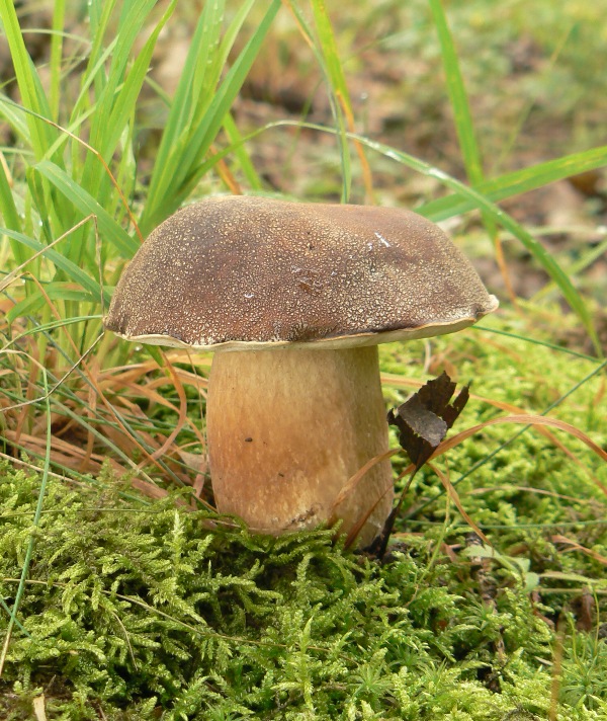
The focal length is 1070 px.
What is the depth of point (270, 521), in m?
0.351
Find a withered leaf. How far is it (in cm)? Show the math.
Location: (427, 417)
Edges: (406, 451), (451, 381)
Size in the image = √((451 − 406)² + (451 − 381)²) = 83 px
Real size ≈ 2.6 cm
Depth = focal length × real size / size in the image = 1070 × 2.6 / 83 = 33.5 cm
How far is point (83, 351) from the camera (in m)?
0.398
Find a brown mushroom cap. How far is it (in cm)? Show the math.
Location: (293, 278)
Edges: (120, 282), (475, 275)
Size in the image = √((475 − 120)² + (282 − 275)²) = 355 px
Real size ≈ 10.5 cm
Depth = focal length × real size / size in the image = 1070 × 10.5 / 355 = 31.6 cm
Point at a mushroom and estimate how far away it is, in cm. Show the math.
Location: (296, 342)
Edges: (275, 199), (318, 522)
Size in the image = √((318 − 275)² + (522 − 199)²) = 326 px
Real size ≈ 9.9 cm
Depth = focal length × real size / size in the image = 1070 × 9.9 / 326 = 32.5 cm
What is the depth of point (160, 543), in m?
0.342
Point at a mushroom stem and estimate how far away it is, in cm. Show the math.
Location: (297, 438)
Edges: (227, 353), (378, 532)
Size in the image = √((378 − 227)² + (532 − 353)²) = 234 px
Real size ≈ 7.6 cm
Depth = focal length × real size / size in the image = 1070 × 7.6 / 234 = 34.8 cm
